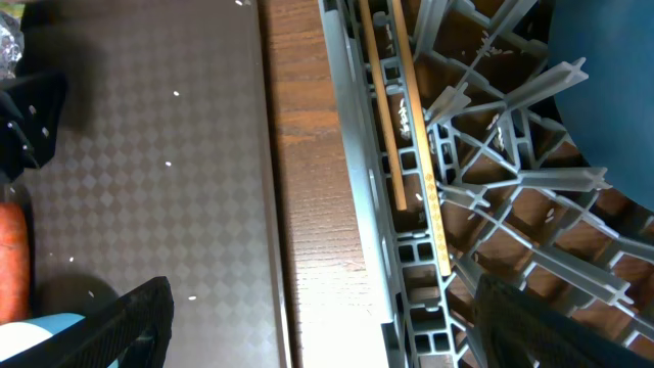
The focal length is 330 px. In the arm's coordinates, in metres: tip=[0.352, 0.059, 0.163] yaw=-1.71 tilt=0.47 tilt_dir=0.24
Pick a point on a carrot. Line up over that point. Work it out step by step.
Carrot: at (14, 250)
Spot straight below the gripper: (364, 228)
Error right in the picture: about -0.322 m
Error up in the picture: about -0.029 m
Picture right, in the arm's axes = (cos(yaw), sin(yaw)) = (cos(-1.71), sin(-1.71)) = (-0.139, -0.990)
Picture up, in the arm's axes = (-sin(yaw), cos(yaw)) = (0.990, -0.139)
Move = error right * picture right + error up * picture up = -0.322 * (-0.139, -0.990) + (-0.029) * (0.990, -0.139) = (0.016, 0.323) m
Target = tip + move = (0.352, 0.059) + (0.016, 0.323) = (0.368, 0.382) m
Length of the move = sqrt(0.016^2 + 0.323^2) = 0.323 m
Already lined up (within 0.02 m)? 0.323 >= 0.02, so no
